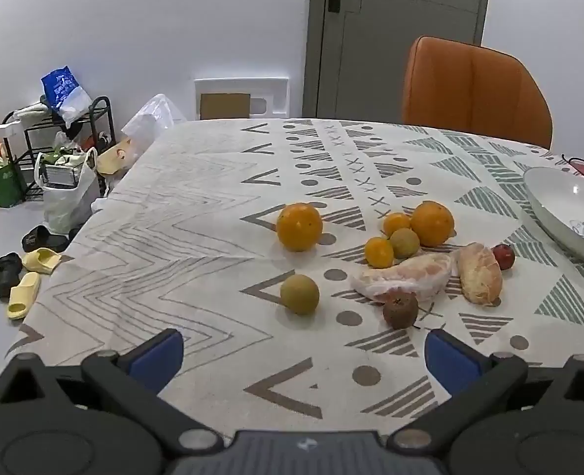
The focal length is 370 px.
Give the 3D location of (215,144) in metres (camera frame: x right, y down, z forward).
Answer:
(-0.107, -0.129, 0.495)

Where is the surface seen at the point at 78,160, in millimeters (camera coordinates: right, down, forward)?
(-978, -353, 1444)

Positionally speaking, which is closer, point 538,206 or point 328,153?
point 538,206

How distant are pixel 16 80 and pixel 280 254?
218.3cm

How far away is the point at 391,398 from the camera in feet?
0.657

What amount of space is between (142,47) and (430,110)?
145.9cm

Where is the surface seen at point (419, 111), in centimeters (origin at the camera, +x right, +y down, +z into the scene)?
(28.2, -28.3, 74.9)

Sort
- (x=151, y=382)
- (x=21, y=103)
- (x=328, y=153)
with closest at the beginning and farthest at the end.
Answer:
(x=151, y=382) < (x=328, y=153) < (x=21, y=103)

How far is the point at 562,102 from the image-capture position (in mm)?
1029

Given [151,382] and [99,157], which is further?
[99,157]

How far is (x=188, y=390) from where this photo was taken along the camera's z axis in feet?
0.644

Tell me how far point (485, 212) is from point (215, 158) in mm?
338

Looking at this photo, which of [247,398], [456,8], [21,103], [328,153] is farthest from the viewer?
[21,103]

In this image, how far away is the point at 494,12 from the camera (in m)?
1.354

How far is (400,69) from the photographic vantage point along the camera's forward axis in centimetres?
163.9

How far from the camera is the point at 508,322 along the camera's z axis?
0.249 metres

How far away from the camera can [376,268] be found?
29.6cm

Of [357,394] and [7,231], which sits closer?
[357,394]

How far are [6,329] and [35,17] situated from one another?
5.155 feet

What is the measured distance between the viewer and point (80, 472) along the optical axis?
0.043 meters

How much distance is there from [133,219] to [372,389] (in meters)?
0.265

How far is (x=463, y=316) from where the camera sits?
0.255 m

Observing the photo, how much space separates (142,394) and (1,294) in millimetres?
1611
